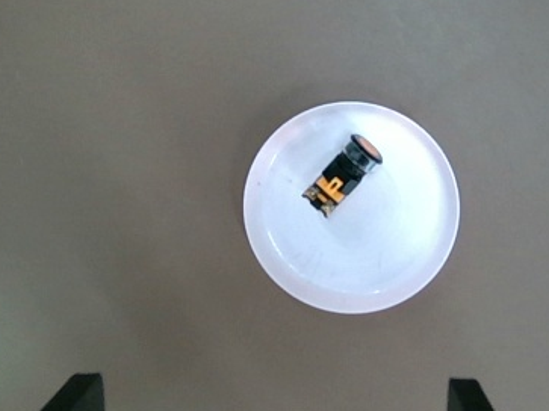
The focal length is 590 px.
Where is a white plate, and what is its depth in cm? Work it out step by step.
Location: (365, 259)
Opposite edges: (244, 208), (459, 208)
Size in pixels = 459 - 244 = 215 px
Physical size: about 18.3 cm
Depth = focal length * physical size / size in pixels = 590 * 18.3 / 215 = 50.2 cm
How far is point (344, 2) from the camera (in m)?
0.489
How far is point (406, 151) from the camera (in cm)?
49.5
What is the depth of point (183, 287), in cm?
54.2
